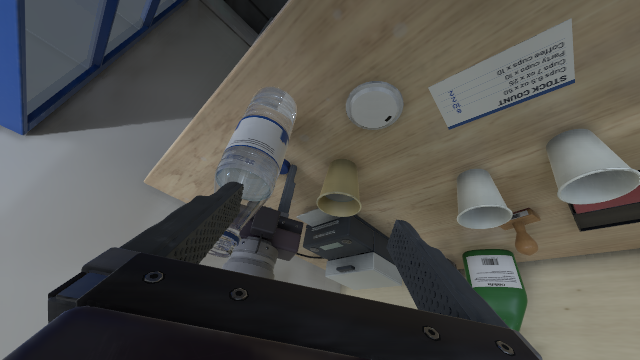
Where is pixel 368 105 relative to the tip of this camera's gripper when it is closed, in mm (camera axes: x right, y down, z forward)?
(63, -121, 138)

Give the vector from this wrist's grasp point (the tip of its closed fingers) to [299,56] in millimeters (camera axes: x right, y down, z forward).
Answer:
(-22, -169, 109)

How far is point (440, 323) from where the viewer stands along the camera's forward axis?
2.78 inches

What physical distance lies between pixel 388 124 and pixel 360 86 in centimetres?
7.0

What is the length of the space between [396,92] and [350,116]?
67mm

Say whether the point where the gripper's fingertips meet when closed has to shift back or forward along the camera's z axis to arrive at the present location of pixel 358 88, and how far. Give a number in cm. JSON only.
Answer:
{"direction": "forward", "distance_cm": 12.6}

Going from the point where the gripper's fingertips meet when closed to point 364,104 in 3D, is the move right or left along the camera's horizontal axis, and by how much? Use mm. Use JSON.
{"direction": "right", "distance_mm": 58}

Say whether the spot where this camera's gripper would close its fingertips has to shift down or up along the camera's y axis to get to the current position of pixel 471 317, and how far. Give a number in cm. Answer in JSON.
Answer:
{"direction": "down", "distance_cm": 2.5}

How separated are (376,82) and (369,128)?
0.07 metres

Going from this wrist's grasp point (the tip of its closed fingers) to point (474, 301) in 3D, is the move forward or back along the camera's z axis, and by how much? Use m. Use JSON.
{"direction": "back", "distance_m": 0.080}

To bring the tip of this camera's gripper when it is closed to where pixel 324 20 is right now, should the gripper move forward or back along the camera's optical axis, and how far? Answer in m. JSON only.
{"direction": "forward", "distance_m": 0.075}

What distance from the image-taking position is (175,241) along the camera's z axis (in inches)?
3.76

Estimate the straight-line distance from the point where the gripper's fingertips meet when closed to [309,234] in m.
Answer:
0.42

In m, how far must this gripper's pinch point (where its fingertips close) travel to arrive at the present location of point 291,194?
0.23

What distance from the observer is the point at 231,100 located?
35.7cm

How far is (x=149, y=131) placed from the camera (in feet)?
2.23

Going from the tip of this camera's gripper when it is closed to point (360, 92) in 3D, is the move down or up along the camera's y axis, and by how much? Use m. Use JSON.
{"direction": "up", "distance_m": 0.134}

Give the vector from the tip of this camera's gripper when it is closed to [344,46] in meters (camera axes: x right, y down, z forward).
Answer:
(0.028, -0.172, 0.093)

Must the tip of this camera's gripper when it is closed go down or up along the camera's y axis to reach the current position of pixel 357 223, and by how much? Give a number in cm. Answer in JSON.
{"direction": "down", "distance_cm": 6.6}

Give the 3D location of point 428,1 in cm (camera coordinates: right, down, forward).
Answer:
(10.0, -16.4, 23.4)
